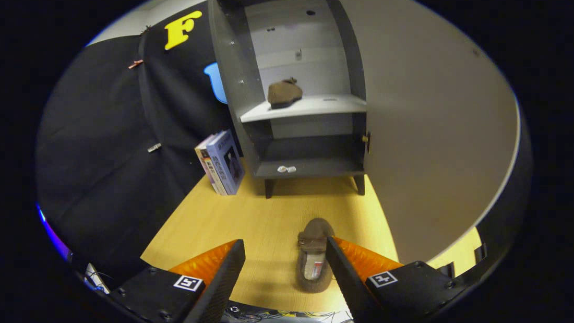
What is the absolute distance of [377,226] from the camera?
39.4 centimetres

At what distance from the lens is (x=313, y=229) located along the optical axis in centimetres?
40.7

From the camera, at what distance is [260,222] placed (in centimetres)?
50.2

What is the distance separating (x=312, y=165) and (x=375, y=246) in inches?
12.81

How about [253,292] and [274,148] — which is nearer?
[253,292]

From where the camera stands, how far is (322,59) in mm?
522

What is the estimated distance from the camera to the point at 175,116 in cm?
82.0

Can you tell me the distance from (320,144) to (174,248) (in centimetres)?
70.3

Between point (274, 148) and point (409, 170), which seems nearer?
point (409, 170)

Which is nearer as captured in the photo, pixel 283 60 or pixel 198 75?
pixel 283 60

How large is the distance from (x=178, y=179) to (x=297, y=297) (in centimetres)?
105.9

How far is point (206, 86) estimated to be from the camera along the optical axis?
2.436ft

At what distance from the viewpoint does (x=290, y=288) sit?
28.5 cm

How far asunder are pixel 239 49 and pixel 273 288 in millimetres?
761

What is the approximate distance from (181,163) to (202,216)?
0.570m

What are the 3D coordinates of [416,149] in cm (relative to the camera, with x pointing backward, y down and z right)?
(-19.7, -2.3, 18.7)

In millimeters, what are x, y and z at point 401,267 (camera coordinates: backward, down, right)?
(-61, 67, 65)

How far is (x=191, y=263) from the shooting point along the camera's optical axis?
0.268 feet

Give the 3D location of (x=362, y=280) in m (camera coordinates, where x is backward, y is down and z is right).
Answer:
(-0.066, 0.075, 0.043)

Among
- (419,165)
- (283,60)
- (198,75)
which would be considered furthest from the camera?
(198,75)

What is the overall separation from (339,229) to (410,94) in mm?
406

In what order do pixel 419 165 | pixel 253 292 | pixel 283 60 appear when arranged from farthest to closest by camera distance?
pixel 283 60 → pixel 253 292 → pixel 419 165

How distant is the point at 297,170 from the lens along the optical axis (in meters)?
0.502
